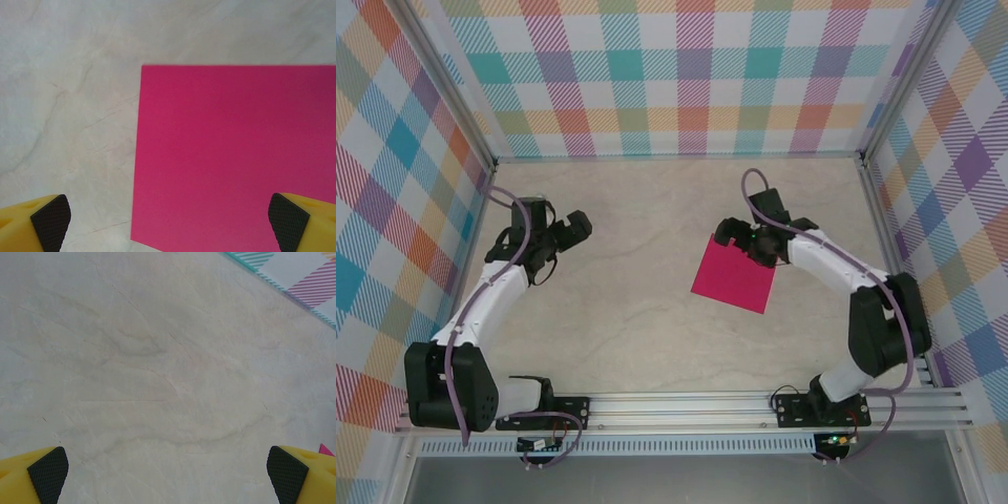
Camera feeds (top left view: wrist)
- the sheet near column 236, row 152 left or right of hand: right
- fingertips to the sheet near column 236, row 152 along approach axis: 0.080 meters
